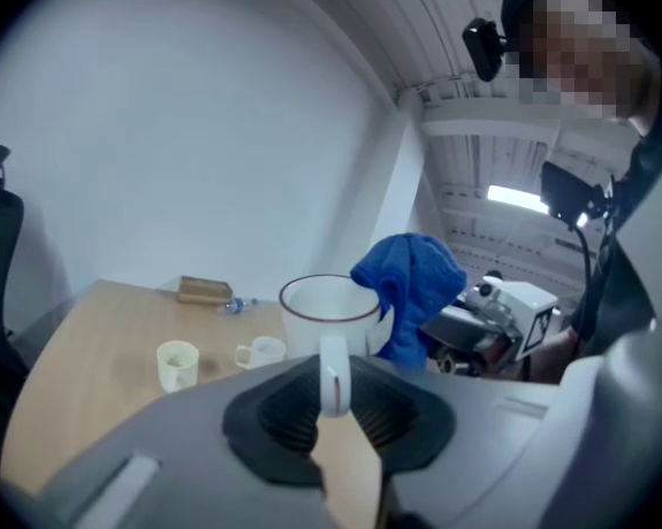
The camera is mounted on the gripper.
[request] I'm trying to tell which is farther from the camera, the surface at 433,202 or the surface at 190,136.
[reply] the surface at 433,202
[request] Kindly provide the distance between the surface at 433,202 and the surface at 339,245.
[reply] approx. 2.37 m
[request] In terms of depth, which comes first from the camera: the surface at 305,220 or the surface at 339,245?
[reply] the surface at 305,220
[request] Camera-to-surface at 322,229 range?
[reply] approx. 1.16 m
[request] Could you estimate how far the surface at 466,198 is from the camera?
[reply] approx. 2.52 m
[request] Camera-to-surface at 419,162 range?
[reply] approx. 1.45 m
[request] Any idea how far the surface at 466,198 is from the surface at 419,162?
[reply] approx. 1.87 m
